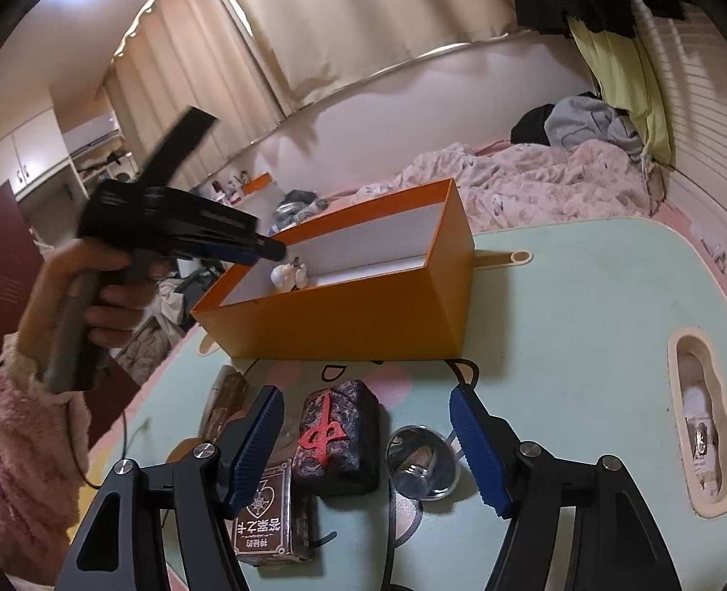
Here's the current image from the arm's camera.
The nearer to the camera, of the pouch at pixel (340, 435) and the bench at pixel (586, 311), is the pouch.
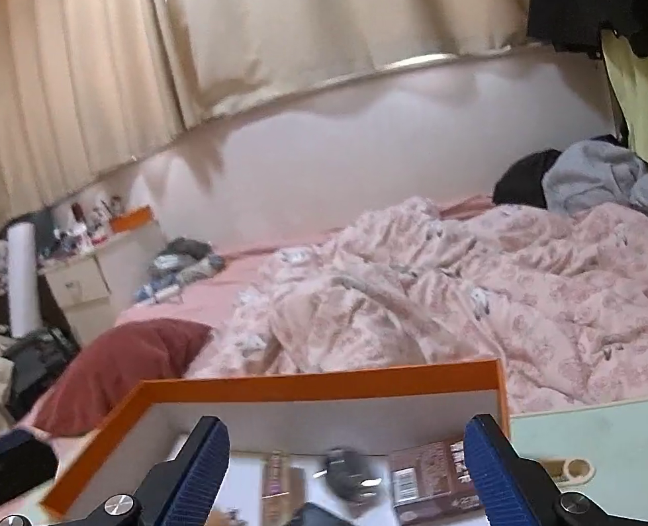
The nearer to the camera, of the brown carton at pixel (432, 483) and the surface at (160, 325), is the brown carton at pixel (432, 483).
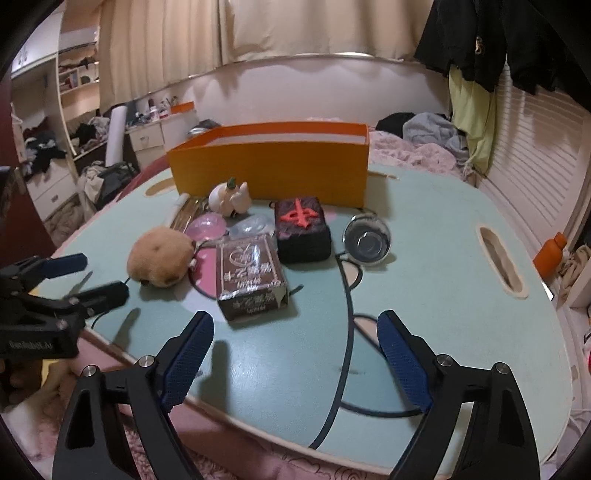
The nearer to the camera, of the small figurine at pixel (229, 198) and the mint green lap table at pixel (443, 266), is the mint green lap table.
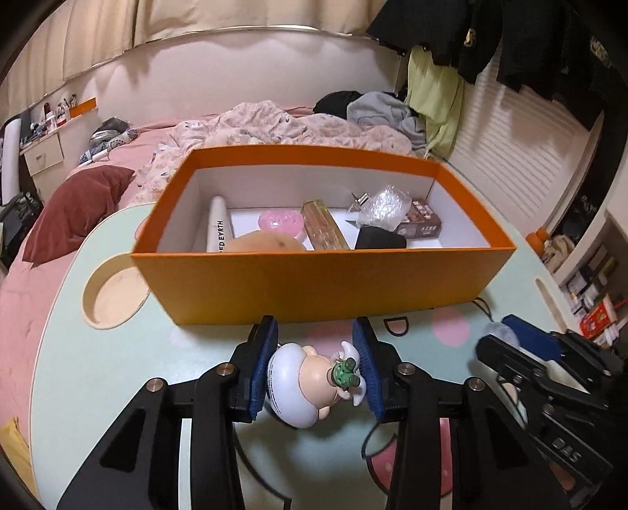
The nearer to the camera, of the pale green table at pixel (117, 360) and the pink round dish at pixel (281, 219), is the pale green table.
